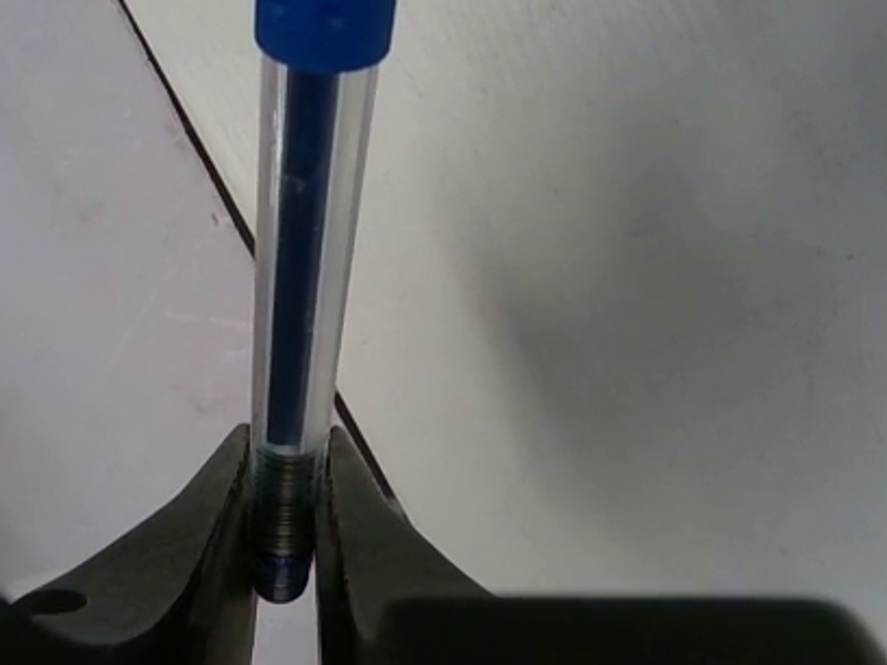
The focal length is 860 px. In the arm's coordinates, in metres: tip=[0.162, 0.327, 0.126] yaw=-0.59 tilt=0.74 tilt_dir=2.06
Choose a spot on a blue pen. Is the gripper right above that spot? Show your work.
Blue pen: at (303, 205)
Spot straight below the gripper: (576, 234)
Offset right in the image: about 0.029 m (measured in the arm's xy plane; from this camera angle, the point appears left of the landing spot)
Offset up in the image: about 0.061 m
Image right, in the arm's axes = (cos(yaw), sin(yaw)) = (cos(-0.59), sin(-0.59)) = (0.831, -0.556)
Image up, in the arm's axes = (-sin(yaw), cos(yaw)) = (0.556, 0.831)
Move = offset right * image right + offset up * image up = 0.029 * (0.831, -0.556) + 0.061 * (0.556, 0.831) = (0.058, 0.035) m
Goal = tip + move = (0.162, 0.327) + (0.058, 0.035) = (0.220, 0.362) m
Length of the move = sqrt(0.058^2 + 0.035^2) = 0.068 m
Lined up (within 0.02 m)? 0.068 >= 0.02, so no
